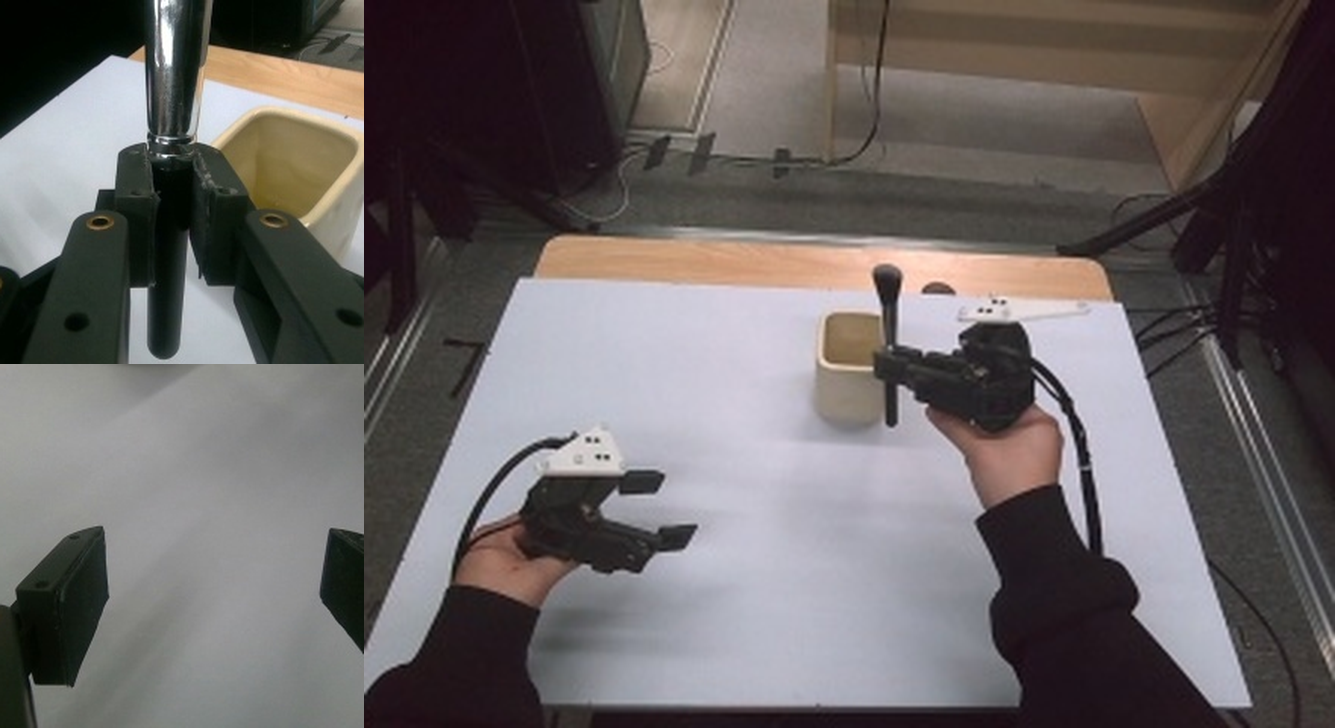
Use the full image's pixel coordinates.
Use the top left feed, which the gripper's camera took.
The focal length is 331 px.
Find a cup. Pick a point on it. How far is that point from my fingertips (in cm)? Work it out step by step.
Where the fingertips would meet: at (169, 201), depth: about 11.2 cm
Cup: at (308, 163), depth: about 22.7 cm
Forward = object depth - fingertip depth = 22.7 - 11.2 = 11.5 cm
Right of the fingertips: about 10.5 cm
Down from the fingertips: about -1.9 cm
Straight-line distance = sqrt(forward^2 + right^2 + down^2) = sqrt(11.5^2 + 10.5^2 + (-1.9)^2) = 15.7 cm
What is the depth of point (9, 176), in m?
0.44
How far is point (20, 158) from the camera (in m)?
0.46
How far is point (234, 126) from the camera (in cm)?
21.9
